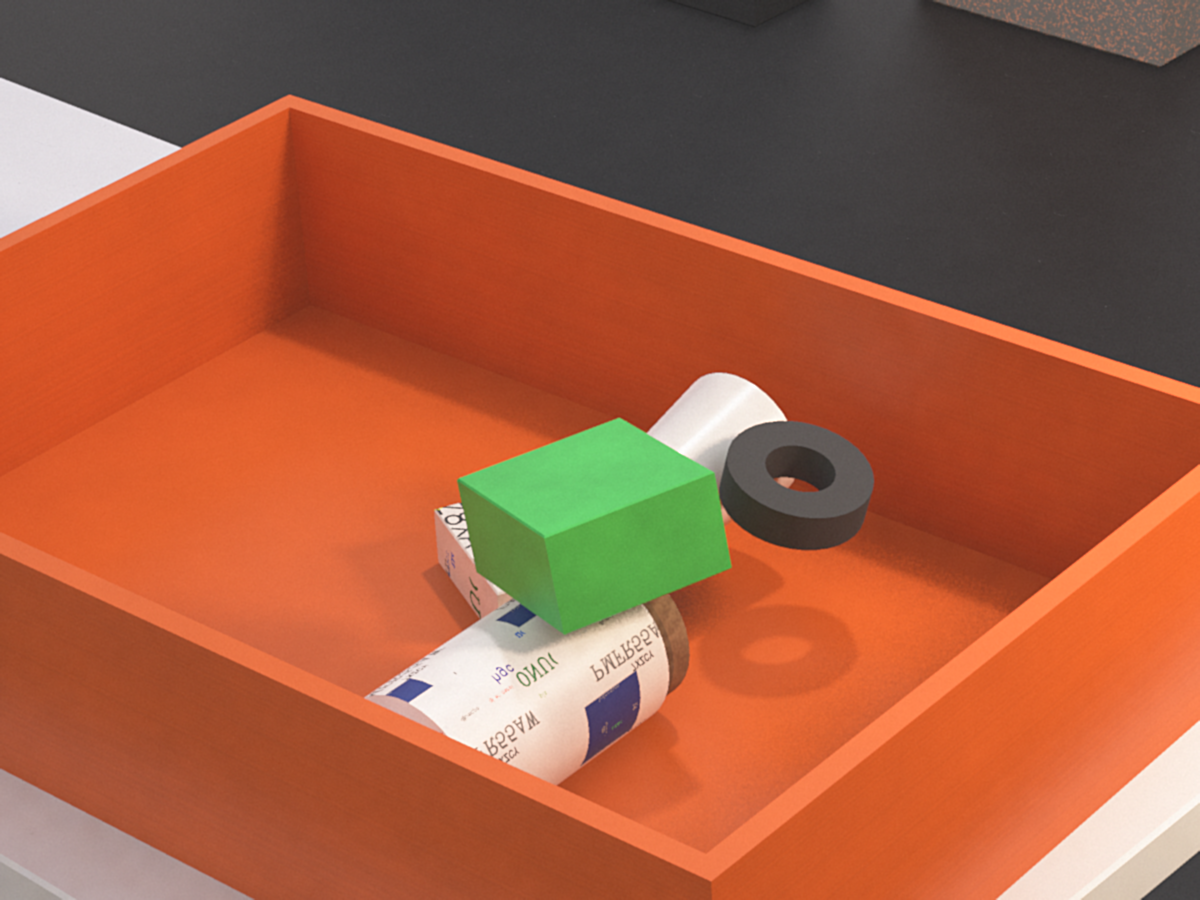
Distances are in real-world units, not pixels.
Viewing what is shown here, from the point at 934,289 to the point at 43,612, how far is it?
2043 mm

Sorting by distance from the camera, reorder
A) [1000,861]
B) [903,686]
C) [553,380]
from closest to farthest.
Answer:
[1000,861] → [903,686] → [553,380]

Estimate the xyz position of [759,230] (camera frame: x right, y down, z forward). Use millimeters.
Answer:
(163, -224, 3504)

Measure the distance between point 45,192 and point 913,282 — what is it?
60.02 inches

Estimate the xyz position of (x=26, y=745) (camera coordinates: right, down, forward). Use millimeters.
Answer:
(-247, 127, 1476)

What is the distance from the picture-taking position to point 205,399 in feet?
5.808

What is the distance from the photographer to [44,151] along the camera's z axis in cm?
205.1

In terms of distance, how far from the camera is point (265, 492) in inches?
66.37

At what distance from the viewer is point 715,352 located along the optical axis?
166.5 centimetres

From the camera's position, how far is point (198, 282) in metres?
1.782

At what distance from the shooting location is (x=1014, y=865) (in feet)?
4.553

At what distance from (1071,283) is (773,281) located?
1.794 metres

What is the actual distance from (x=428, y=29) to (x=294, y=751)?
2.722m

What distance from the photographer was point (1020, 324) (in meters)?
3.302

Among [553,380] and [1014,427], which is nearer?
[1014,427]

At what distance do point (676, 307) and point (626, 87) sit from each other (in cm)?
218.3

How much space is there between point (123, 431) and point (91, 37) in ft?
7.728

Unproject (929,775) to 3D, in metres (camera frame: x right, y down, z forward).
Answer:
(0.126, 0.124, 1.310)

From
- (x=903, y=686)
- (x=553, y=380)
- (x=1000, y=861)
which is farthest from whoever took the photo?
(x=553, y=380)

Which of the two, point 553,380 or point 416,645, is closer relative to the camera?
point 416,645

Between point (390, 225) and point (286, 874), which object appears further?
point (390, 225)

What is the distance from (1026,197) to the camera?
353.8 centimetres

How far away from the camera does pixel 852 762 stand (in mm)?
1265
